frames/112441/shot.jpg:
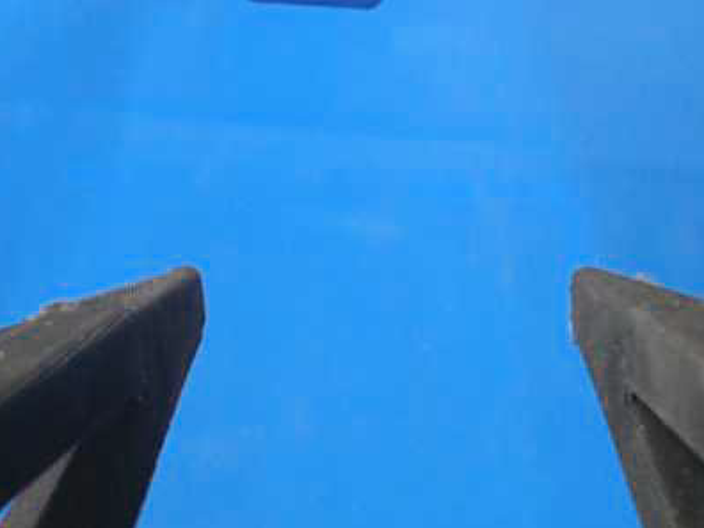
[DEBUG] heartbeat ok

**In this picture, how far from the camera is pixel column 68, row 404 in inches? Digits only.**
4.4

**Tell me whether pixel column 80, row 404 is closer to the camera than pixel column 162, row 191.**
Yes

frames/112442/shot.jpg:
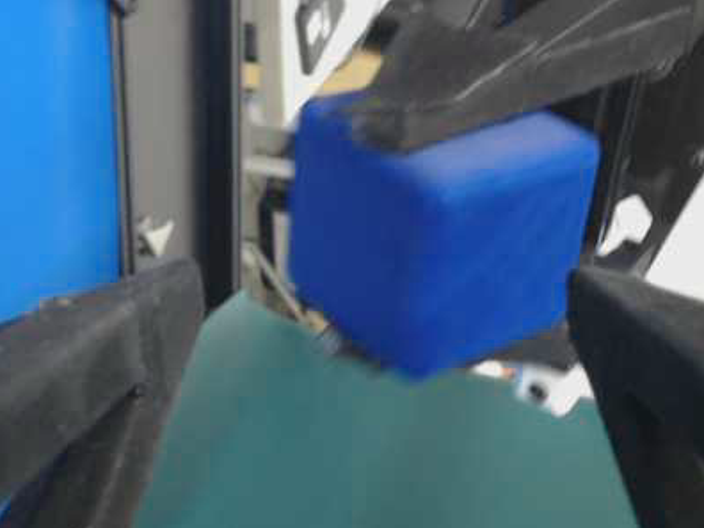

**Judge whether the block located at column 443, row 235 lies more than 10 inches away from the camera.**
No

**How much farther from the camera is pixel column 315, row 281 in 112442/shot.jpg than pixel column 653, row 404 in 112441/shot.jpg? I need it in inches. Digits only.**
3.0

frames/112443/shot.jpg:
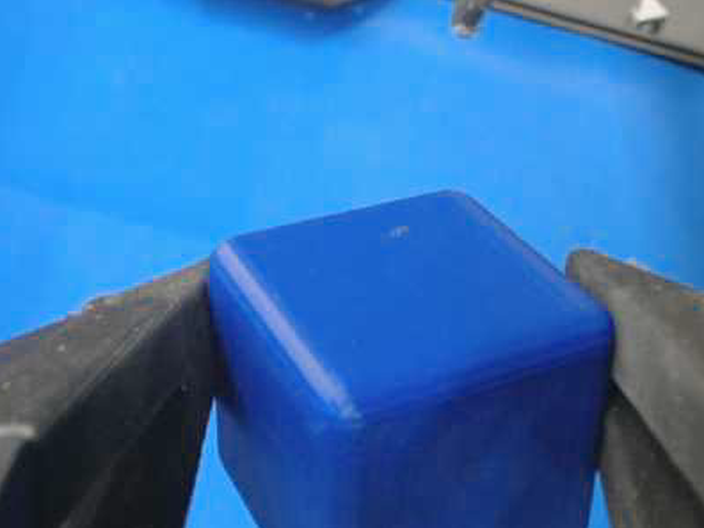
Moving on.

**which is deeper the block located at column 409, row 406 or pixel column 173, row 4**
pixel column 173, row 4

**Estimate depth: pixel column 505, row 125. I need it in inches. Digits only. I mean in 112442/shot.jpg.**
7.7

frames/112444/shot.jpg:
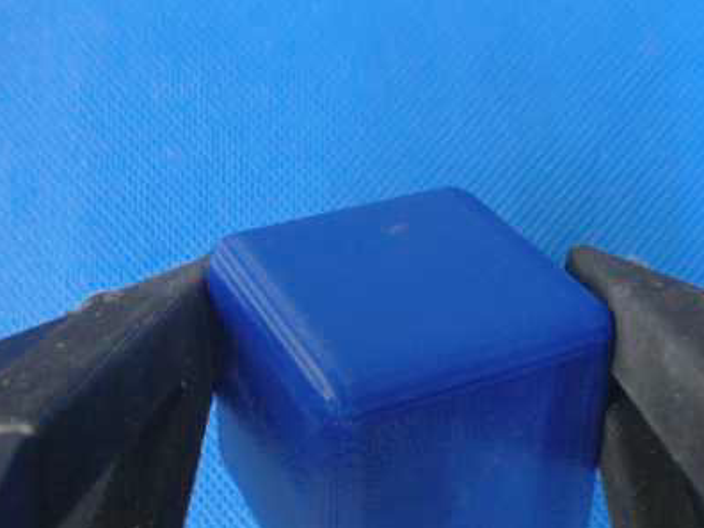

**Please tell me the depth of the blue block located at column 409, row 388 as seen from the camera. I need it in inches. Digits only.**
4.6

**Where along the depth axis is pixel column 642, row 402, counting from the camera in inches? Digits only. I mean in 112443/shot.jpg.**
4.6

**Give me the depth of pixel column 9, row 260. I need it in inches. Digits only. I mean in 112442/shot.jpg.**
22.7

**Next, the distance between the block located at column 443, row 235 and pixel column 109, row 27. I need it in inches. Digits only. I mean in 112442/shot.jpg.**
18.8

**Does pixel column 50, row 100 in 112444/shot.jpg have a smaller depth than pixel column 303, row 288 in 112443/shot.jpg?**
No

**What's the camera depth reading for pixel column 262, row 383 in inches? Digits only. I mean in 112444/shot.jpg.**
5.1

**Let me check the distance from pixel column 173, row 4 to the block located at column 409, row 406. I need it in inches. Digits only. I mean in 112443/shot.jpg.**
21.9

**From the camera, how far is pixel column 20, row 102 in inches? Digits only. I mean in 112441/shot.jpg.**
22.8

